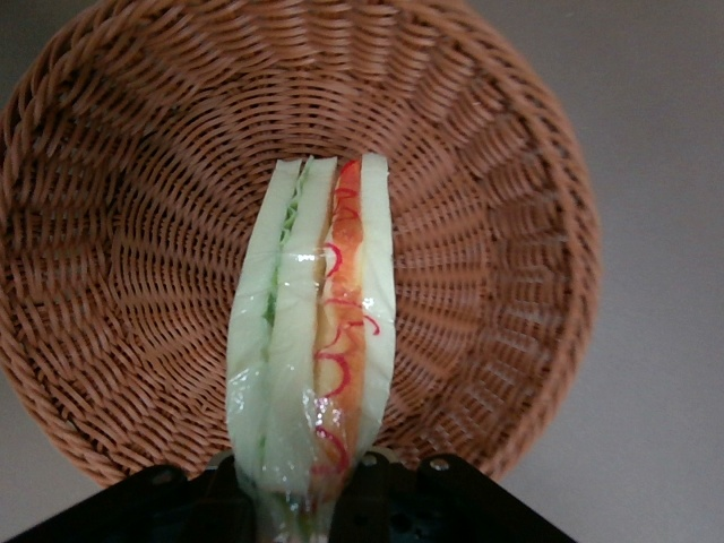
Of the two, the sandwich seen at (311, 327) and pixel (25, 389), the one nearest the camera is the sandwich seen at (311, 327).
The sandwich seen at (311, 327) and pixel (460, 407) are 14.8 cm apart.
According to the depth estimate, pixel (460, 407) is 25.8 cm from the camera.
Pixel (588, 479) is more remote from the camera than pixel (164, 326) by 5.1 cm.
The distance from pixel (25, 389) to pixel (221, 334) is 9.5 cm.
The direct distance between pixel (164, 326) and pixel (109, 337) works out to 3.0 cm.
